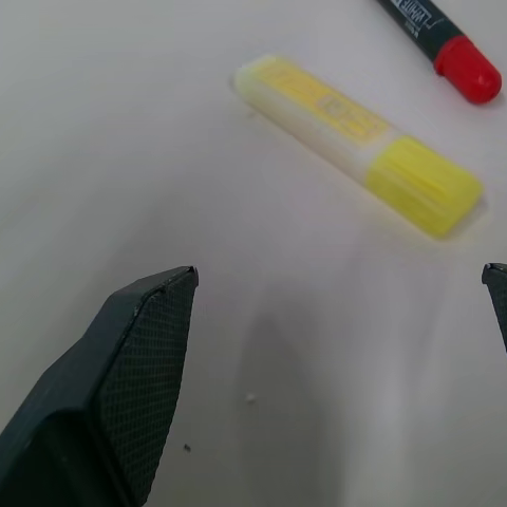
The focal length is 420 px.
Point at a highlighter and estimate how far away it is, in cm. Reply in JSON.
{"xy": [358, 145], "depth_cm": 15.6}
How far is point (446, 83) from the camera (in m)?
0.197
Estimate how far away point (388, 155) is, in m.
0.153
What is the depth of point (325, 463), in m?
0.103
